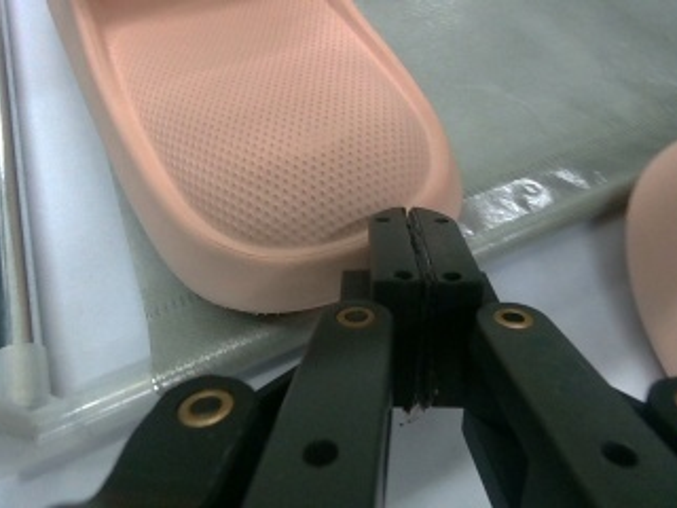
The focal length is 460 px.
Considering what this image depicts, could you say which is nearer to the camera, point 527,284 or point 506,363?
point 506,363

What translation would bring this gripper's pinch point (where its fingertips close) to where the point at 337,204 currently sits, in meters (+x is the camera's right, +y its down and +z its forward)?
(-0.020, -0.014, 0.004)

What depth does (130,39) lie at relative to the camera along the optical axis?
0.477 ft

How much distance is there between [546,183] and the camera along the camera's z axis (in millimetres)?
144

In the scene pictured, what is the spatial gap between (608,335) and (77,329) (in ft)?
0.48

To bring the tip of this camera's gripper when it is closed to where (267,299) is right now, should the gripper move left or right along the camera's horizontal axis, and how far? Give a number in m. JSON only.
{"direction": "left", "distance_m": 0.037}

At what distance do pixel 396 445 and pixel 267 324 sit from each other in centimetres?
4.4

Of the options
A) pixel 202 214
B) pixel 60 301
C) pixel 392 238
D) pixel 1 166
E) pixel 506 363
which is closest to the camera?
pixel 506 363

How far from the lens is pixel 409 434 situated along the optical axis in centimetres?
11.3

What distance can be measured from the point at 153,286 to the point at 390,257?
0.253 feet

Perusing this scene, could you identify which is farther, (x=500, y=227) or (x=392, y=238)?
(x=500, y=227)

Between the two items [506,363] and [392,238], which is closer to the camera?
[506,363]

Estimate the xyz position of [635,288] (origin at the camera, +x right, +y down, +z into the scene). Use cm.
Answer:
(8.1, 0.9, 11.8)

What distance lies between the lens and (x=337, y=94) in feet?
0.42

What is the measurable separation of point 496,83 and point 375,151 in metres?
0.08

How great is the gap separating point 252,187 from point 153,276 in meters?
0.04

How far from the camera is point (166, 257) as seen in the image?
0.395 feet

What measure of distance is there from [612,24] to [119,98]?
0.658 ft

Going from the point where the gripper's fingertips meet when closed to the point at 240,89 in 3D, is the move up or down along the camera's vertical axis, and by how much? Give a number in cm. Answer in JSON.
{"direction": "up", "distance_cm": 4.8}

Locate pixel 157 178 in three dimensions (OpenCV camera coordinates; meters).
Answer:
(-0.044, -0.019, 0.117)

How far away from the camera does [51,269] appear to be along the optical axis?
0.455 ft

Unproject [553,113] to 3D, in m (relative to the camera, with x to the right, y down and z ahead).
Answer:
(0.080, -0.053, 0.165)

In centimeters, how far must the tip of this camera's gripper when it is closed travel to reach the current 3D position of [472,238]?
3.2

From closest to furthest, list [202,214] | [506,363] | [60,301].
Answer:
[506,363], [202,214], [60,301]

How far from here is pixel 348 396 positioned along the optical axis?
5.9 cm

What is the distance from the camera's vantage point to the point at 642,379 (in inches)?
4.60

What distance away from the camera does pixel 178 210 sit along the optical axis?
11.4cm
